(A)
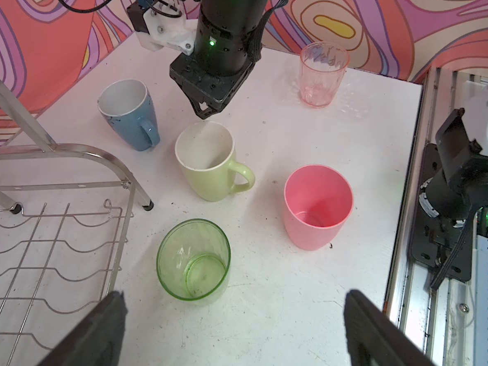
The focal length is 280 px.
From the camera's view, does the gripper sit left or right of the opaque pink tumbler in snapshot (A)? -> Left
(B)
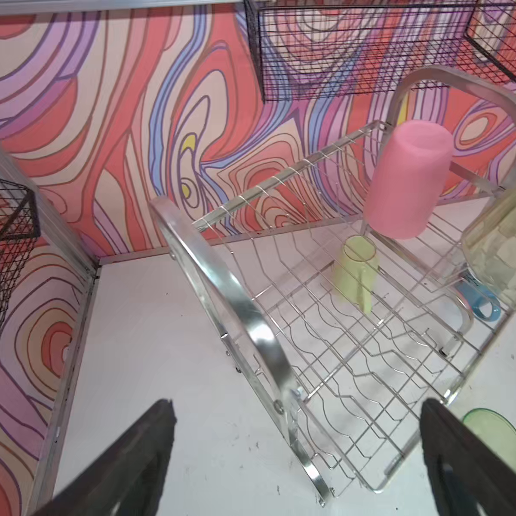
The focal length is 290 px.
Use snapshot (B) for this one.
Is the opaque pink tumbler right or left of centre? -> Right
